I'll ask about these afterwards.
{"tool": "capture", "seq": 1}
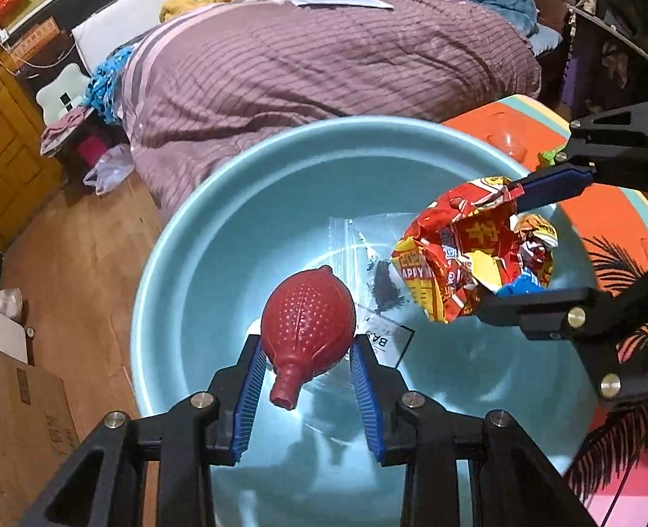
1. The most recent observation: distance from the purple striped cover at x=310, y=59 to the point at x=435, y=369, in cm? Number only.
50.3
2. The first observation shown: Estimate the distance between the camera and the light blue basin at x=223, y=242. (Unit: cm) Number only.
19.8
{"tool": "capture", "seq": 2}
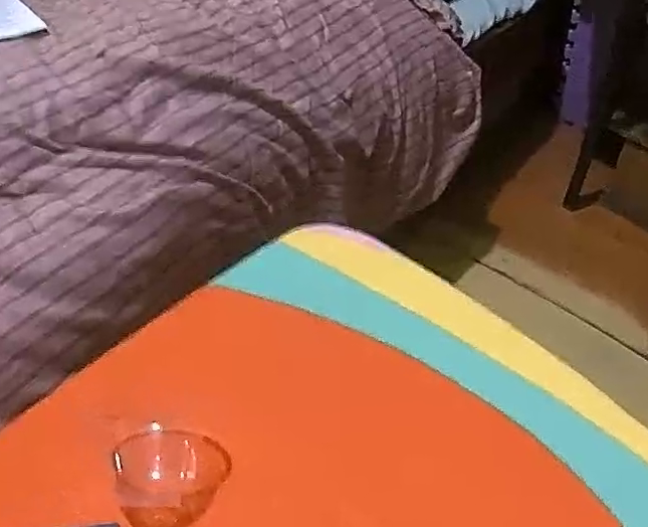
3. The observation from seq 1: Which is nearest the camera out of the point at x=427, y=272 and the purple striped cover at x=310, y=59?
point at x=427, y=272
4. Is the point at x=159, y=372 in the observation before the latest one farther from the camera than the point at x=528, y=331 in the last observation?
nope
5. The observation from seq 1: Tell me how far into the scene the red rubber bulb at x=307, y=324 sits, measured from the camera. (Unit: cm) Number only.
9.9
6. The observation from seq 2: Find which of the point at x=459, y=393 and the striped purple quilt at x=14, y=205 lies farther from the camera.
striped purple quilt at x=14, y=205
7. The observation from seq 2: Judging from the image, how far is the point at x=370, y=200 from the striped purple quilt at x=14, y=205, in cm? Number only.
49.2
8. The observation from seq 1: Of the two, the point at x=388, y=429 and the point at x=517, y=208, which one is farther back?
point at x=517, y=208
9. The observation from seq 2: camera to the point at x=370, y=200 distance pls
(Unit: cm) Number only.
85.1
